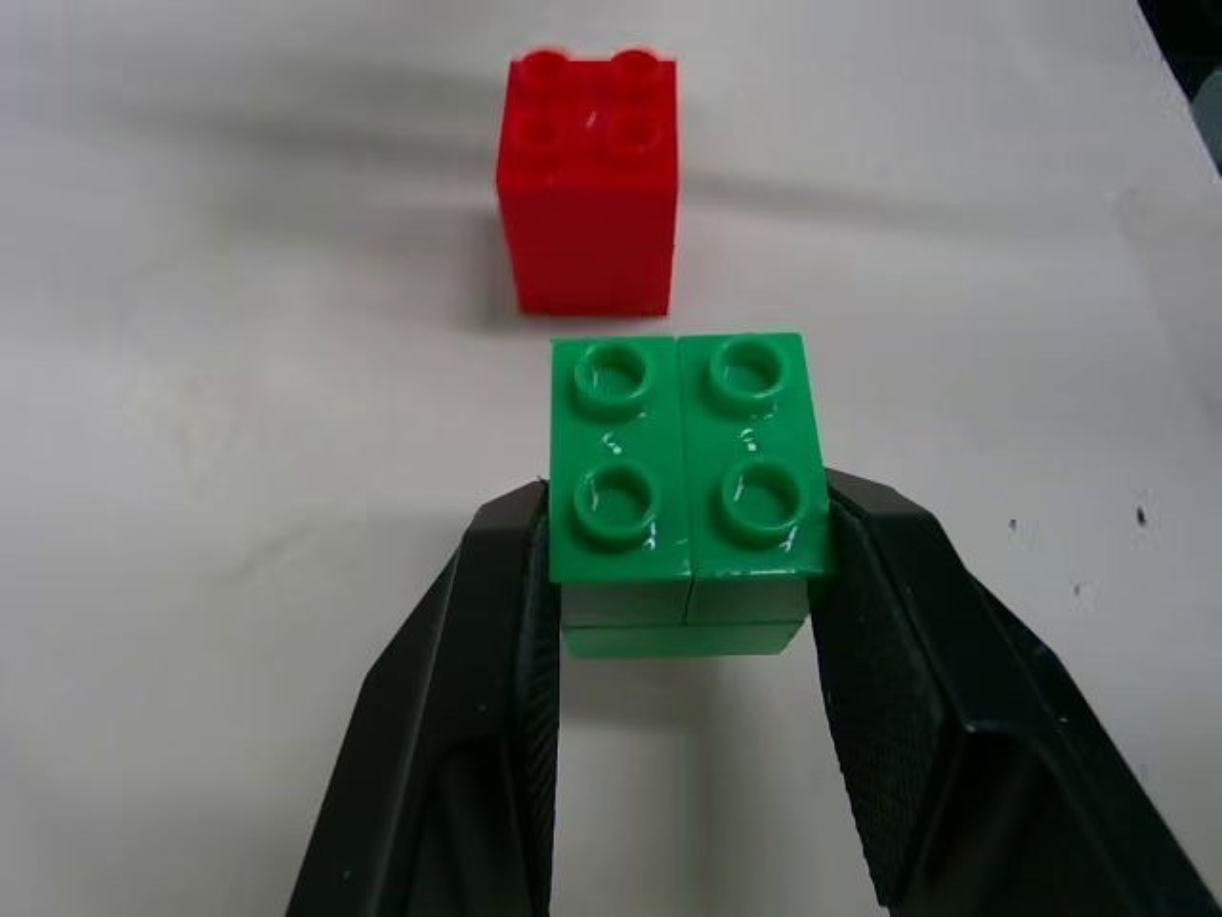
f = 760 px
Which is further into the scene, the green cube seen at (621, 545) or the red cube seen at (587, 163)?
the red cube
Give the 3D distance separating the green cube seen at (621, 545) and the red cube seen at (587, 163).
7.5 cm
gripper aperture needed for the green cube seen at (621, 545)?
1.5 cm
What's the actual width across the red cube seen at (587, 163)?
3.0 cm
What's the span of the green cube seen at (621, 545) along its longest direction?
3.6 cm
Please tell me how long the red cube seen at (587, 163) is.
4.6 cm
